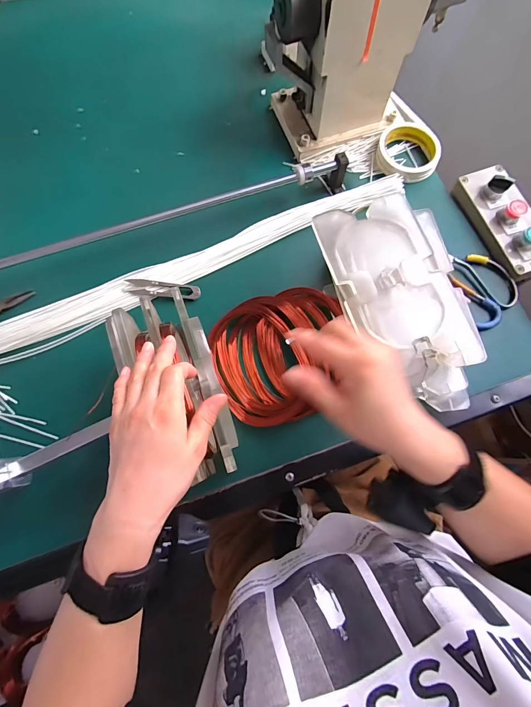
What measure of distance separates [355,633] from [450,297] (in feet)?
1.00

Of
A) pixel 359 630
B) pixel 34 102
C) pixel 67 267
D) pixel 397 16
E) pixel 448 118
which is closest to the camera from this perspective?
pixel 359 630

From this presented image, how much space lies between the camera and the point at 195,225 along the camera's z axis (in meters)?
0.54

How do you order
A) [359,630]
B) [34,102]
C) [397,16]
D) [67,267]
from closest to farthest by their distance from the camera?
[359,630]
[397,16]
[67,267]
[34,102]

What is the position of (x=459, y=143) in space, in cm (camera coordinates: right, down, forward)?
(74.4, -80.6, 122.9)

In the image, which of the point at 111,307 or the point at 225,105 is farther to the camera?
the point at 225,105

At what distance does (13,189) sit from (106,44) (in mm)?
360

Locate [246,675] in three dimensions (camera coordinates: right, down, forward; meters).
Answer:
(-0.012, 0.208, 0.207)

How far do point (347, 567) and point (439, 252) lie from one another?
33.6cm

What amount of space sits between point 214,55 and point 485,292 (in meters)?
0.63

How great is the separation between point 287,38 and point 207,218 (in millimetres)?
246

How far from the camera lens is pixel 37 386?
424 mm

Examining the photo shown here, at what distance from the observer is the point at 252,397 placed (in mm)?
406

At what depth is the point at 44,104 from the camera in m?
0.55

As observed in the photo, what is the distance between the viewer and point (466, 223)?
1.609 ft

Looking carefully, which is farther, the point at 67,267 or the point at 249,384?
the point at 67,267

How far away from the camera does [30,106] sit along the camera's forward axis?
546mm

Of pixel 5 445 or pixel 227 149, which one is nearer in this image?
pixel 5 445

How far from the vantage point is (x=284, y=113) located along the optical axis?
519mm

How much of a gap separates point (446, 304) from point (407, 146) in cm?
33.9

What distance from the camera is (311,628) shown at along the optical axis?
220 mm

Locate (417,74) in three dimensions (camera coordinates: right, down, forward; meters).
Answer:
(0.556, -1.026, 1.175)

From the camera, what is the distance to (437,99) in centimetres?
115.9
